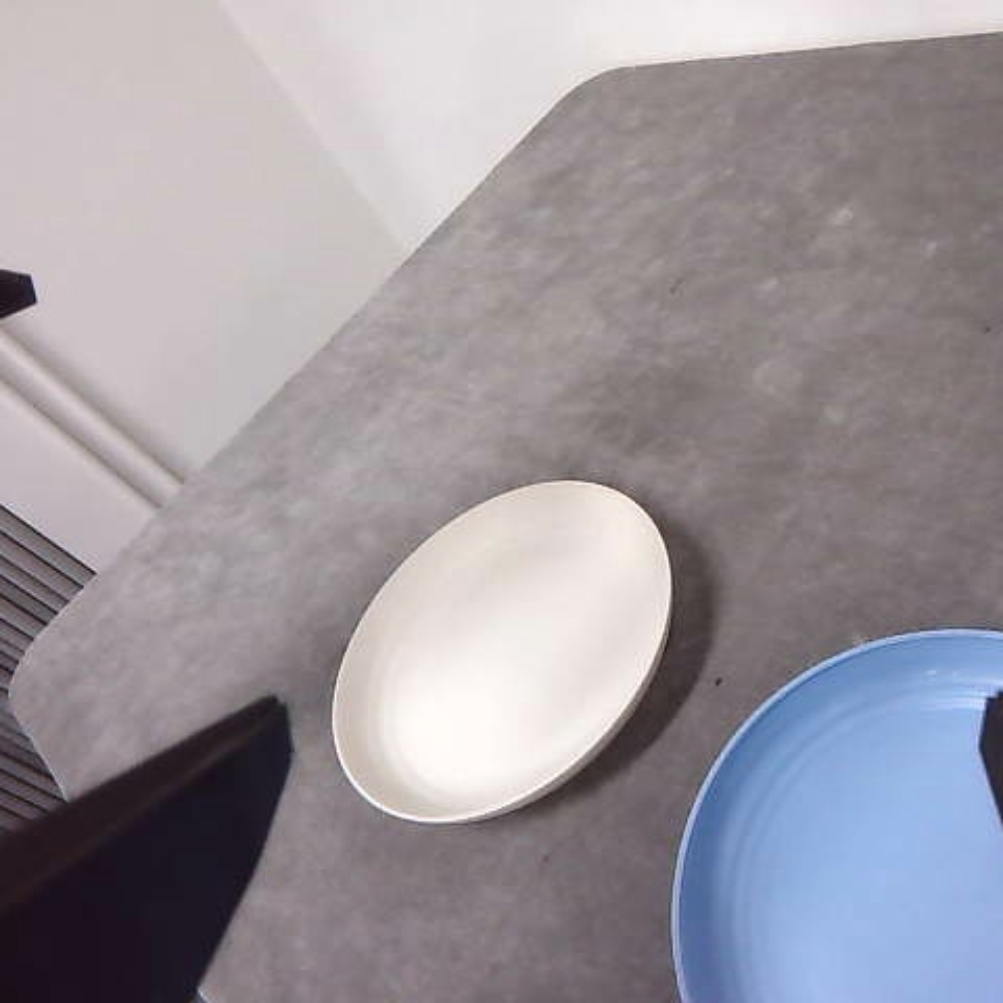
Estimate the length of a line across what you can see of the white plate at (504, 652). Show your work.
True size ≈ 19.4 cm
Edge pixels: (363, 794), (644, 513)
Size in pixels = √((644 − 363)² + (794 − 513)²) = 397 px
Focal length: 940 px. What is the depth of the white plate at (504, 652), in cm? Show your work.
Distance from the camera = focal length × true size ÷ size in pixels = 940 × 19.4 ÷ 397 = 45.9 cm
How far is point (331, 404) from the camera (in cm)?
76.3
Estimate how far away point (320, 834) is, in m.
0.488
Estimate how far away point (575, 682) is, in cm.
46.3
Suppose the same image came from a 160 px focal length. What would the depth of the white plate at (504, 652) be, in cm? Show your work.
Distance from the camera = focal length × true size ÷ size in pixels = 160 × 19.4 ÷ 397 = 7.8 cm
